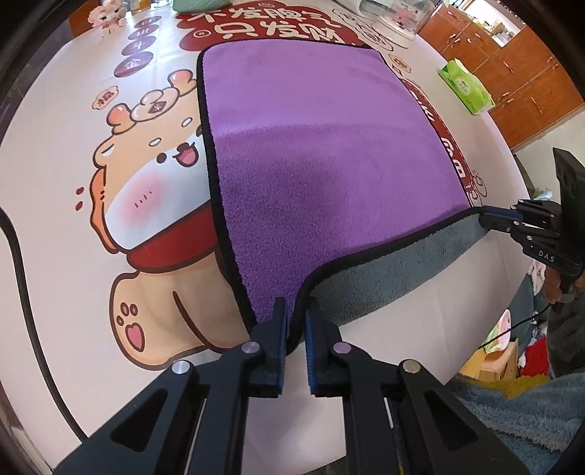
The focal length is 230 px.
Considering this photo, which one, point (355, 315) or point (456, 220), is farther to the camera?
point (456, 220)

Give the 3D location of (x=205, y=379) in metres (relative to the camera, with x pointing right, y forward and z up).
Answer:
(-0.030, 0.065, -0.046)

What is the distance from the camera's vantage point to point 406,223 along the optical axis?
17.9cm

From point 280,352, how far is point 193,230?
0.332ft

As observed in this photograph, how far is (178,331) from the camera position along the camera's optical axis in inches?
4.92

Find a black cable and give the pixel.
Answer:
(18, 263)

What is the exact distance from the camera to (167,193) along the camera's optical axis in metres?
0.14

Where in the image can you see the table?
[55, 154]

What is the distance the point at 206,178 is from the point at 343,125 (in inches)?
5.27

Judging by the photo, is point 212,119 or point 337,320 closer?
point 337,320

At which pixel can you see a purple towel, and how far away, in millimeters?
(314, 154), 170 millimeters

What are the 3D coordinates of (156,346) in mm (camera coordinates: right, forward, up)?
(-89, 119, -65)

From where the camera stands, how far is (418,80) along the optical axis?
0.901 ft

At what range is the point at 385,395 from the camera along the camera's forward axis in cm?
6.2

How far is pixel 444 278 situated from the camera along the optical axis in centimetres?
18.6

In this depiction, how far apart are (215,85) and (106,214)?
5.95 inches

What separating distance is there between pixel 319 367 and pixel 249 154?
14.7cm

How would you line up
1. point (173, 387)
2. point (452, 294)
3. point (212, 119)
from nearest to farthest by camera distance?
point (173, 387) → point (212, 119) → point (452, 294)

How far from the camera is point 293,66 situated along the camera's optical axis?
0.19 m

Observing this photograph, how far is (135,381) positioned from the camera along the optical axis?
0.353 feet
